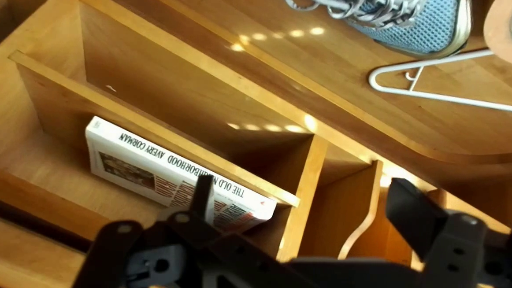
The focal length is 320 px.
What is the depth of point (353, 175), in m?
0.373
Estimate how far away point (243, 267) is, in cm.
8.4
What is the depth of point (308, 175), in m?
0.312
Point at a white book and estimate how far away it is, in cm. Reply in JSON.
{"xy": [130, 143], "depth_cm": 27.6}
